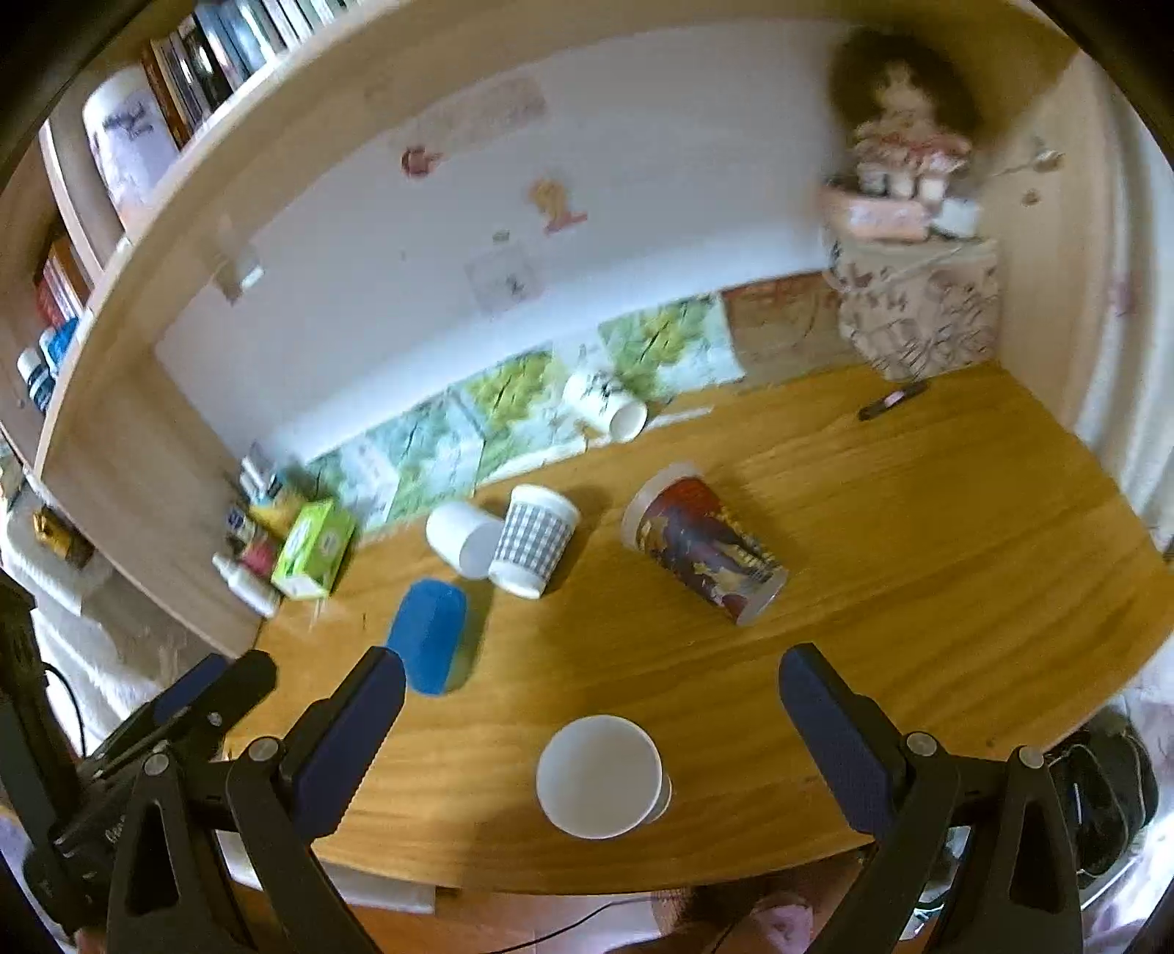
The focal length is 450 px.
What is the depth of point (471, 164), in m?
0.359
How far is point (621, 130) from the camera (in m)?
0.342
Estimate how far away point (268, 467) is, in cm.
57.9
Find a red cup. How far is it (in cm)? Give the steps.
Pixel: (674, 521)
Endpoints: (681, 581), (729, 511)
Apparent size = sqrt((729 - 681)^2 + (581 - 511)^2) = 85 px
Physical size: about 6.2 cm
Depth = focal length * physical size / apparent size = 450 * 6.2 / 85 = 32.8 cm
